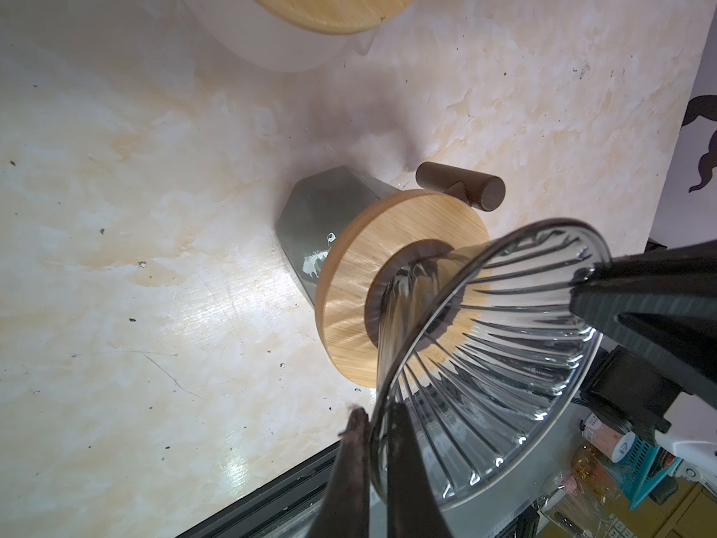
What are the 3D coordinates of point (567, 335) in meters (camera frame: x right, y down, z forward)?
(0.094, 0.027, 0.130)

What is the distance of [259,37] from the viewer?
171 millimetres

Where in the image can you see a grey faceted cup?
(320,215)

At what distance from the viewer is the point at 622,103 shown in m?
0.33

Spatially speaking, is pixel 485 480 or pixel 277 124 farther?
pixel 277 124

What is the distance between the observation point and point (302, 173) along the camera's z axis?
0.21 meters

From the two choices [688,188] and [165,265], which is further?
[688,188]

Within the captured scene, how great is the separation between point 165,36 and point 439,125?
0.613ft

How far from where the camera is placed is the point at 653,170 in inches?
16.29

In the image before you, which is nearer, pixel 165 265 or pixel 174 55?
pixel 174 55

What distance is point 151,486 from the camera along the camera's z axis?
0.820 feet

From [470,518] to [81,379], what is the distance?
627 millimetres

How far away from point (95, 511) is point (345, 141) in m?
0.31

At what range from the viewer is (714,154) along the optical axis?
0.43 meters

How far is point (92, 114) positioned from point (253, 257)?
0.354 ft

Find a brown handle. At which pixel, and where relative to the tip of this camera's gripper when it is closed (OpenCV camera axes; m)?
(465, 184), offset (0.060, -0.094, 0.079)

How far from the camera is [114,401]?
214mm

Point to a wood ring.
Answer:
(358, 280)

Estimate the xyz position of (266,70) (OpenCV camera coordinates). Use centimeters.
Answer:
(-5.4, -11.2, 17.9)

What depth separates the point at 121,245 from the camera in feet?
0.60
